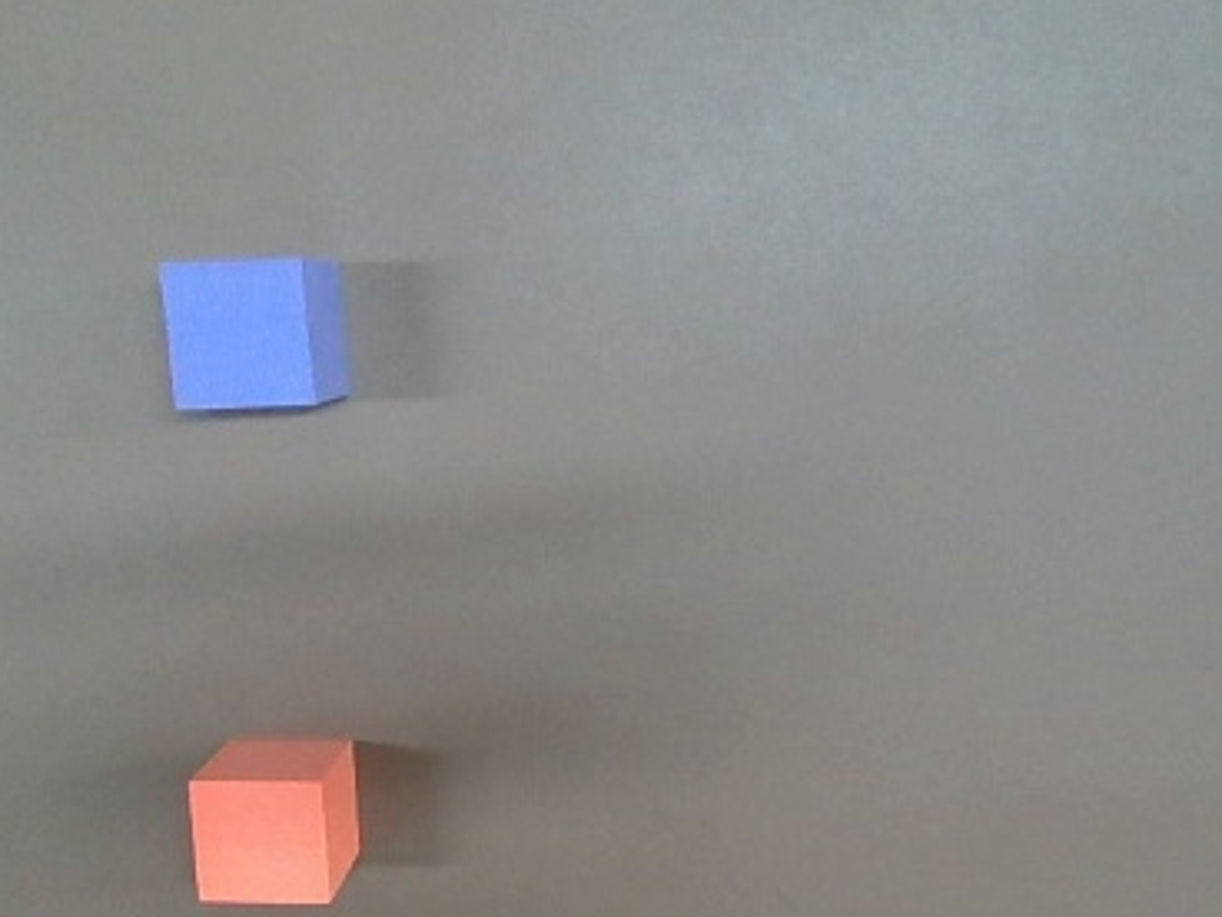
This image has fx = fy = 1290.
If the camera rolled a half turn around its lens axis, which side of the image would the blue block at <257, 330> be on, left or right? Right
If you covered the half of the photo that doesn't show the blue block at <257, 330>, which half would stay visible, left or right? Left
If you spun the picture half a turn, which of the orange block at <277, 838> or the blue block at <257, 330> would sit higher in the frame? The orange block
